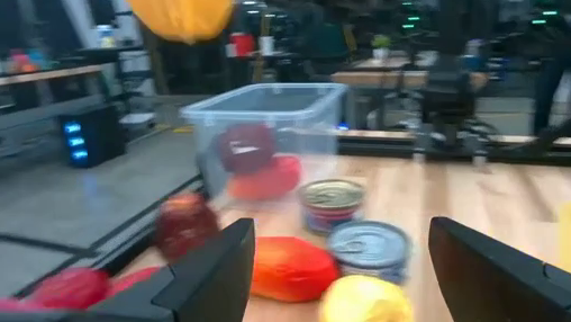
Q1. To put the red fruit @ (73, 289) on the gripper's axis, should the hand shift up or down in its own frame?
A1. The gripper should go down.

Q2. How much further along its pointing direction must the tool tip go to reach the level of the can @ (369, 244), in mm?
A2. Roughly 232 millimetres ahead of the tips.

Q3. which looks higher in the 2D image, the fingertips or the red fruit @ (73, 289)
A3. In the 2D image, the fingertips appear higher than the red fruit @ (73, 289).

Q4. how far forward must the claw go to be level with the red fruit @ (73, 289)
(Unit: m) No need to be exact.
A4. That'd be 0.15 metres.

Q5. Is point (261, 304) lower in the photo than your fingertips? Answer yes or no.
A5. Yes.

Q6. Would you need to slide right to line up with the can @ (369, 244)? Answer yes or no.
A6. Yes.

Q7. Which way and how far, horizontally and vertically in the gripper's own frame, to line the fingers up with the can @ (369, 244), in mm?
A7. It's 46 millimetres to the right and 154 millimetres down.

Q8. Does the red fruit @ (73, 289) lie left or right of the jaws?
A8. Hmm, left.

